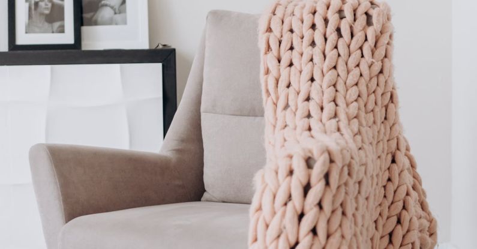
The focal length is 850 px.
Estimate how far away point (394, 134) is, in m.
1.789
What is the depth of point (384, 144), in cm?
177.5
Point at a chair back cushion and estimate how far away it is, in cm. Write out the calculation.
Pixel: (231, 108)
Endpoints: (231, 12), (231, 201)
Size in pixels = 201 - 12 = 189 px
True size ~ 56.0 cm
Distance from the camera = focal length * true size / size in pixels = 850 * 56.0 / 189 = 251.9 cm
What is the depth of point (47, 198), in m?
2.191
